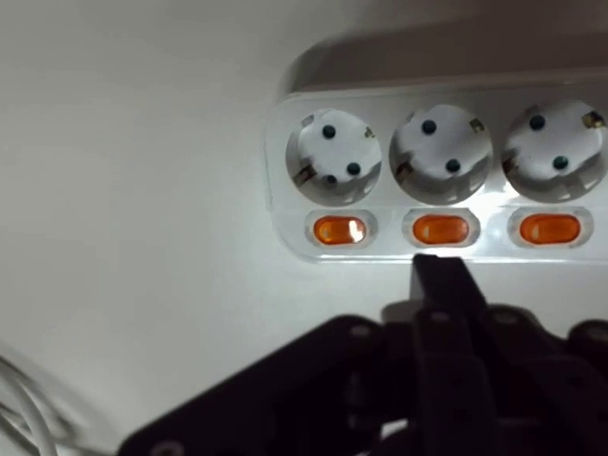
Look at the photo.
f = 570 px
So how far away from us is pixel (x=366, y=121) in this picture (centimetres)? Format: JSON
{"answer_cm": 22}
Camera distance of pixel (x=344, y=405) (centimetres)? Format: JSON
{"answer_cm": 12}
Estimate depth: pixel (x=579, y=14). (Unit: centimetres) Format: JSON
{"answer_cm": 23}
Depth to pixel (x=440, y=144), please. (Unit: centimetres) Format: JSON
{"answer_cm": 23}
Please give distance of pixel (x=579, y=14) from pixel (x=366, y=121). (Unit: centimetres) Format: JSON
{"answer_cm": 10}
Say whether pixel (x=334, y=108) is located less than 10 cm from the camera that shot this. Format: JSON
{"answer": false}
